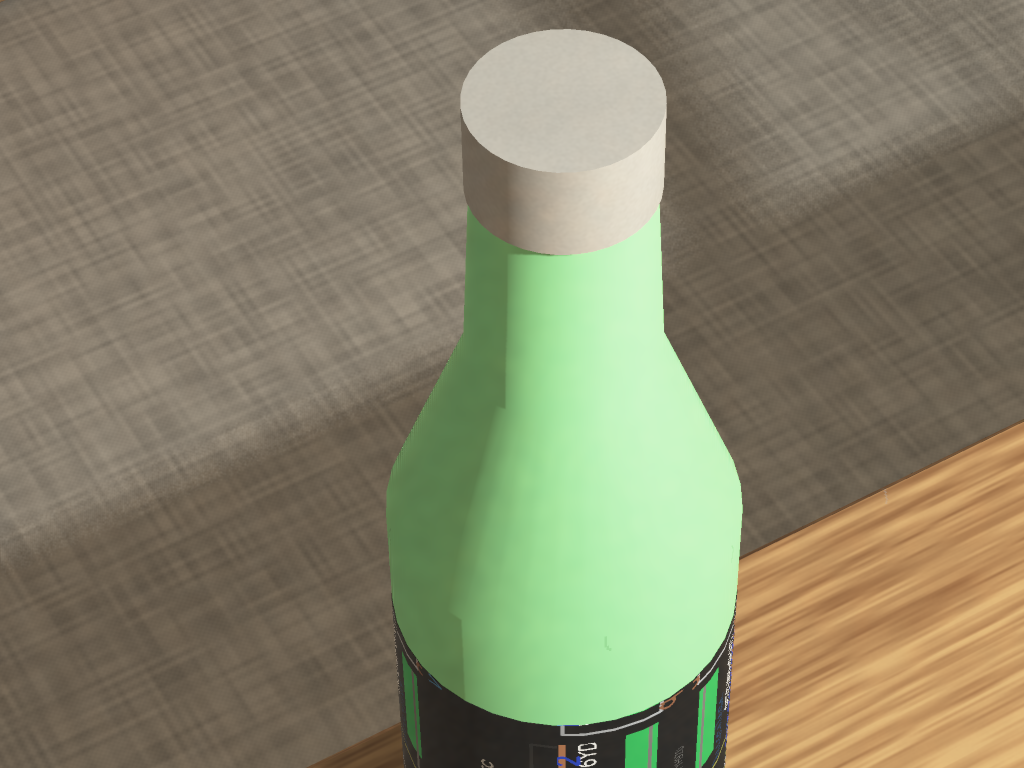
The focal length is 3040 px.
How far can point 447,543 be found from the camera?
0.492m

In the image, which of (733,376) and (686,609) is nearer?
(686,609)

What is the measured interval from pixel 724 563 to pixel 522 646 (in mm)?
37

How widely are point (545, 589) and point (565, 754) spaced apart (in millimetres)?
42

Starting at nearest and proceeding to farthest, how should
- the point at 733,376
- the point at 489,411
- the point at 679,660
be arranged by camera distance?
the point at 489,411
the point at 679,660
the point at 733,376

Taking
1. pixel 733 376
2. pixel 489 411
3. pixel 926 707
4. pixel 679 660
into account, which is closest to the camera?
pixel 489 411

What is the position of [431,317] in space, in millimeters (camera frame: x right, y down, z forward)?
(-41, -34, 1549)

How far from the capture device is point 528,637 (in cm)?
49.2

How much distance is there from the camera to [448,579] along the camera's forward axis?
0.494m

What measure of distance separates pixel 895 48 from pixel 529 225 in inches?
49.71

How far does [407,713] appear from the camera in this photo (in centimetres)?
54.0

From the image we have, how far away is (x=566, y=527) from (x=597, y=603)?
16mm

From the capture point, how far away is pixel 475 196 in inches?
17.54

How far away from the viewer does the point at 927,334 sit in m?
1.537

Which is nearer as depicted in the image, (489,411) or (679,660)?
(489,411)

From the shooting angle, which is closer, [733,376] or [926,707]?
[926,707]

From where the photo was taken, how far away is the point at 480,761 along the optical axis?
52.4 cm

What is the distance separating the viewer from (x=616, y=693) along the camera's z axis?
1.654 feet

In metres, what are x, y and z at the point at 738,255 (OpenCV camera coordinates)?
(0.117, -0.067, 1.575)

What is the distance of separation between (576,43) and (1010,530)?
0.266 meters

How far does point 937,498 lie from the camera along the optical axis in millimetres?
687

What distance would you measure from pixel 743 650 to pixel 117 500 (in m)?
0.849

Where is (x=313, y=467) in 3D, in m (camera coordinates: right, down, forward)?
(-0.097, 0.041, 1.486)
